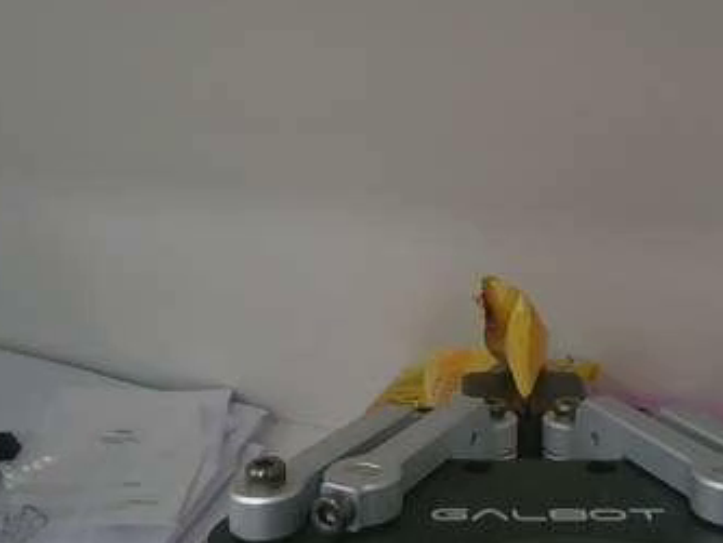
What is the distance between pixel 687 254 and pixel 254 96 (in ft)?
0.681

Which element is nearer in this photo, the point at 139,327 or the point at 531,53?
the point at 531,53

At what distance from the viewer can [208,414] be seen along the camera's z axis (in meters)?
0.487

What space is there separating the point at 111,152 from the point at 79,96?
0.032m

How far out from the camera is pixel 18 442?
0.481 m

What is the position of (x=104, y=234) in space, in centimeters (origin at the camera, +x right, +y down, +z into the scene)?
(-13.7, -2.1, 48.0)

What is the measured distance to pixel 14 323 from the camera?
0.548m

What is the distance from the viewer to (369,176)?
39.4cm

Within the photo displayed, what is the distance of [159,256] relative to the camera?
18.60 inches

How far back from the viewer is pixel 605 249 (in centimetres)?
36.8

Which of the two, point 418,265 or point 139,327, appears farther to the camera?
point 139,327

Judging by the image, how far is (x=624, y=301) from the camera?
0.378 meters

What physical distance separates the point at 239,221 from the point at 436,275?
104 millimetres

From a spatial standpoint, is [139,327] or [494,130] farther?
[139,327]

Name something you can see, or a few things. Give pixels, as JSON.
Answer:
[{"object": "yellow toy", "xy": [509, 336]}]

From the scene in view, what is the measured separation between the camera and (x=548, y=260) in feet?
1.252

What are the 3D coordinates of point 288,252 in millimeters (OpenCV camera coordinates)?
(-35, -10, 437)

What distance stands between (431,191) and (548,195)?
54mm
